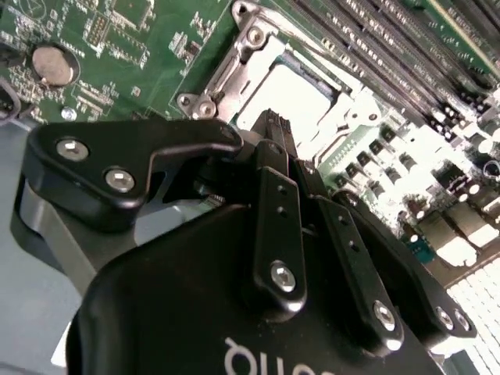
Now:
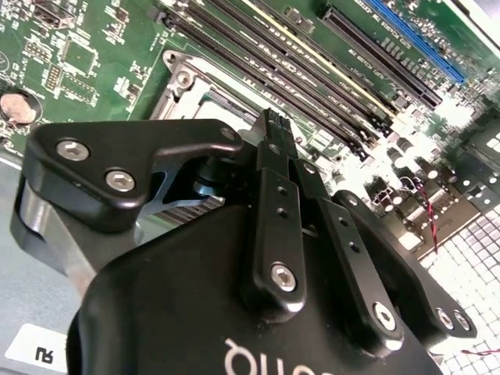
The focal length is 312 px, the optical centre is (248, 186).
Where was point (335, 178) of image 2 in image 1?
[405, 162]
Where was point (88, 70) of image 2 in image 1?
[140, 22]
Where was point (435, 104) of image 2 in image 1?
out of view
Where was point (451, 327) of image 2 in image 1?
on the gripper
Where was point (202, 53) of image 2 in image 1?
[279, 6]
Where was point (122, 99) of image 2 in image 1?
[176, 60]
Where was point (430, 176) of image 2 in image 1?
out of view
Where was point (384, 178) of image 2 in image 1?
[459, 165]
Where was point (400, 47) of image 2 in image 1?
out of view
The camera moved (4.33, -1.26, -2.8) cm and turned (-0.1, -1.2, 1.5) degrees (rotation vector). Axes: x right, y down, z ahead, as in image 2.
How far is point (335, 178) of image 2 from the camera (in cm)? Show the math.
In image 1: (405, 162)
Lens distortion: small
Corrected for the turn = (405, 162) rotated by (0.1, 1.2, -1.5) degrees = (413, 157)
Disparity in x = 413 - 335 = 78 px
Pixels from centre = 413 - 248 = 165 px
Depth = (focal length · move right - pixels from centre · move ahead) / disparity = (312 · 4.33 - 165 · (-2.8)) / 78 = (1350.96 - (-462)) / 78 = 1812.96 / 78 = 23.2 cm
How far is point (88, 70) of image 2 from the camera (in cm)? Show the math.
In image 1: (140, 22)
Lens distortion: small
Corrected for the turn = (140, 22) rotated by (0.1, 1.2, -1.5) degrees = (143, 25)
Disparity in x = 143 - 88 = 55 px
Pixels from centre = 143 - 248 = -105 px
Depth = (focal length · move right - pixels from centre · move ahead) / disparity = (312 · 4.33 - (-105) · (-2.8)) / 55 = (1350.96 - 294) / 55 = 1056.96 / 55 = 19.2 cm
